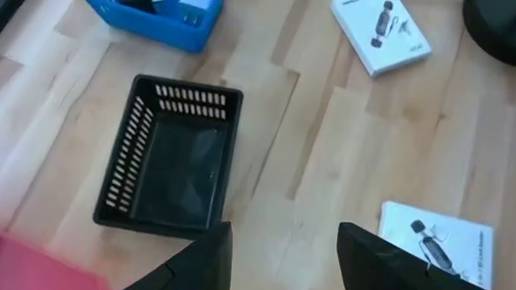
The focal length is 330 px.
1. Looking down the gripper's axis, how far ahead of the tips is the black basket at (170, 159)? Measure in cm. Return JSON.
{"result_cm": 25.1}
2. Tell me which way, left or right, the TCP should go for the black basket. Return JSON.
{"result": "left"}
